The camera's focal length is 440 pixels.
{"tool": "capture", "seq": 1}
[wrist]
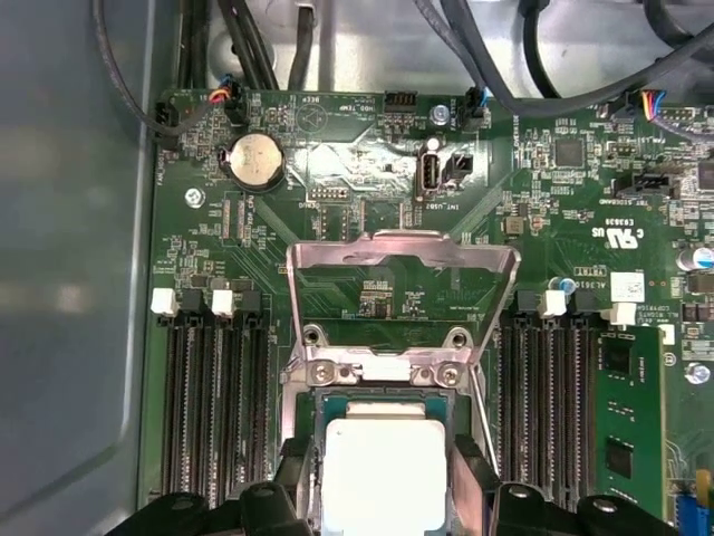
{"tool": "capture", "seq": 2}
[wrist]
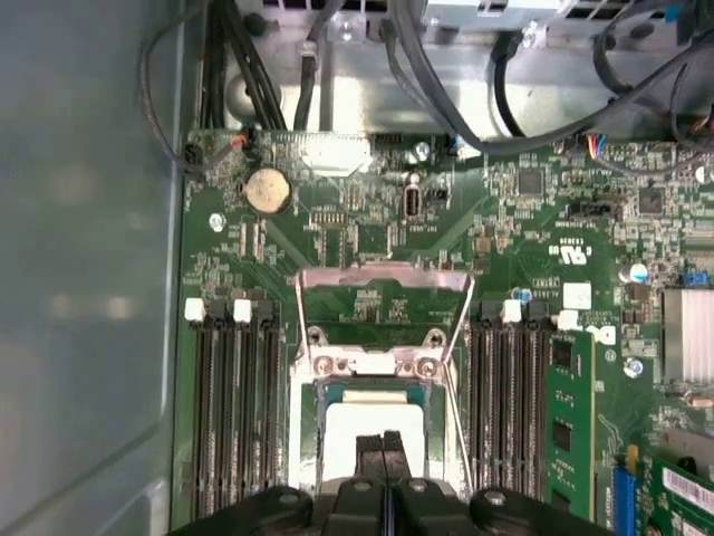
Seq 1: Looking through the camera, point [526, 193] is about 17.3 centimetres away.
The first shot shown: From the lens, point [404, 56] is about 19.2 centimetres away.
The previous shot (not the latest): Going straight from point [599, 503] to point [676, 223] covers 12.6 centimetres.
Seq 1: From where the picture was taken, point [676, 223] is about 17.3 centimetres away.
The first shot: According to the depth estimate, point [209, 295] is 16.8 centimetres from the camera.
